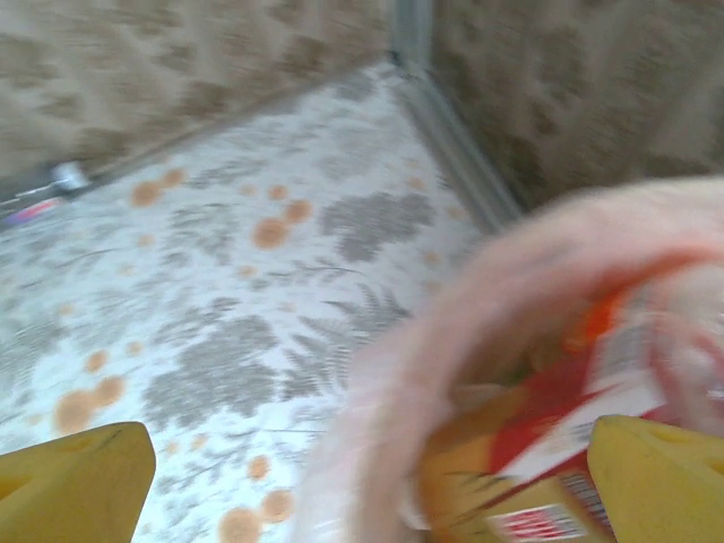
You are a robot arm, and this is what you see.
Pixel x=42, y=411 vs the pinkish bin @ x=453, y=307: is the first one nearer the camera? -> no
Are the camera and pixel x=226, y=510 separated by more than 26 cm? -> yes
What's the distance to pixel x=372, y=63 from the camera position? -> 60.5 cm
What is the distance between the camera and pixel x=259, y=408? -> 44.5 cm
